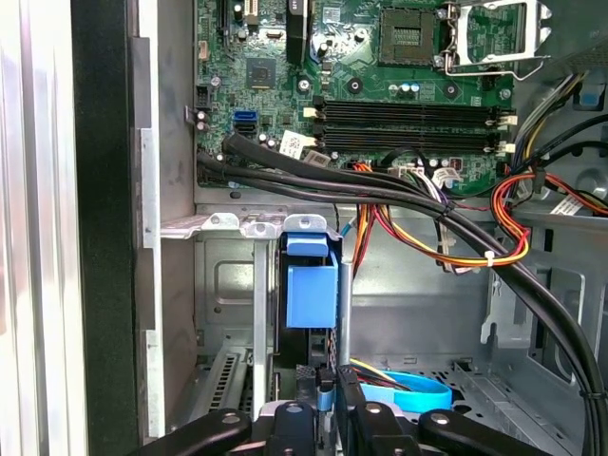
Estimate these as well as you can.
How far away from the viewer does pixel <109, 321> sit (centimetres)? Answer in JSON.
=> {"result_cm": 13.7}
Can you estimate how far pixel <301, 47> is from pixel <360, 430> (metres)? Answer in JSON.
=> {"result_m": 0.212}
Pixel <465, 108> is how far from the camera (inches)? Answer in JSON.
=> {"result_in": 11.3}
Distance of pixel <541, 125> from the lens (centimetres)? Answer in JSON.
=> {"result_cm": 29.1}
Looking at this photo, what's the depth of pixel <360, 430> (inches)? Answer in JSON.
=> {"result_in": 4.2}
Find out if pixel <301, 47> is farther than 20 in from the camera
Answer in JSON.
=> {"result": false}
